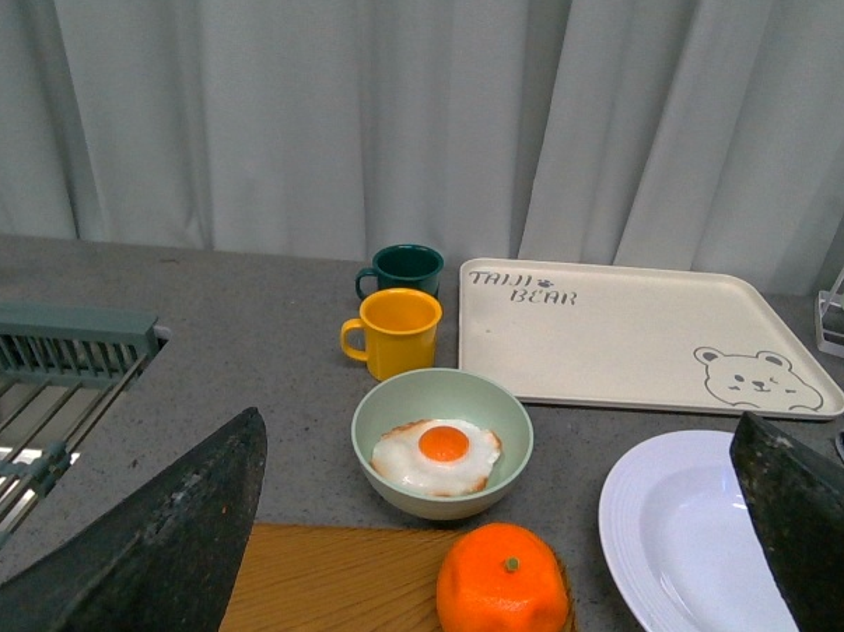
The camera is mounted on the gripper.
the plate at [685, 557] left/right of gripper: Right
the plate at [685, 557] depth (from camera): 0.388 m
